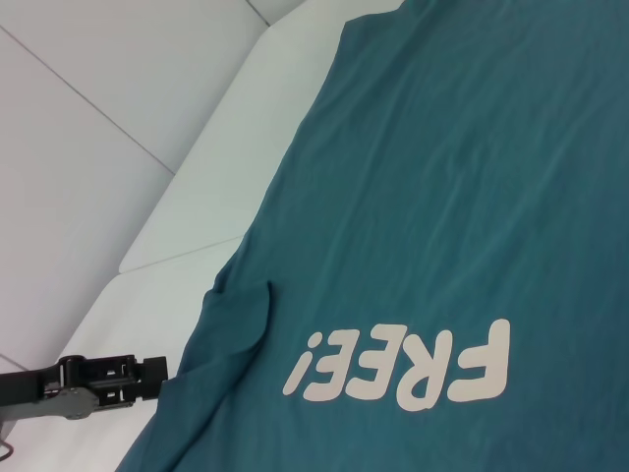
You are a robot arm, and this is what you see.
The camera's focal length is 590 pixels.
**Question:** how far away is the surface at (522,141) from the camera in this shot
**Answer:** About 41.9 cm

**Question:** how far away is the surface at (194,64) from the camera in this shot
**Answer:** About 107.3 cm

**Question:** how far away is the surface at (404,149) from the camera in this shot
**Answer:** About 52.5 cm

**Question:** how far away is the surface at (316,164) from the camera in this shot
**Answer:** About 63.1 cm

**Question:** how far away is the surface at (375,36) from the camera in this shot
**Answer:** About 72.4 cm

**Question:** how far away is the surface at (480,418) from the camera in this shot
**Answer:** About 30.3 cm

